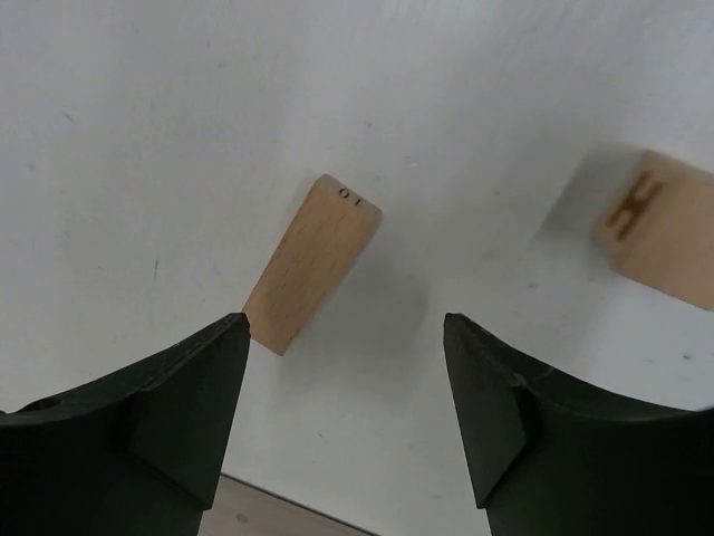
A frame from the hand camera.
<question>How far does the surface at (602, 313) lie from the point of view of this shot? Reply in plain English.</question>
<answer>About 0.153 metres.</answer>
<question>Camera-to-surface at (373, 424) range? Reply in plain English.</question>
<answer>The camera is 0.207 metres from the surface at (373, 424).</answer>
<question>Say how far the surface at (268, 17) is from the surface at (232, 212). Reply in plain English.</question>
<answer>Roughly 0.069 metres.</answer>
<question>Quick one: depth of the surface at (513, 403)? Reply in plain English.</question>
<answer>It's about 0.080 metres away.</answer>
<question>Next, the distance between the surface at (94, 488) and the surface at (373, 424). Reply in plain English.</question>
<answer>Around 0.153 metres, point to point.</answer>
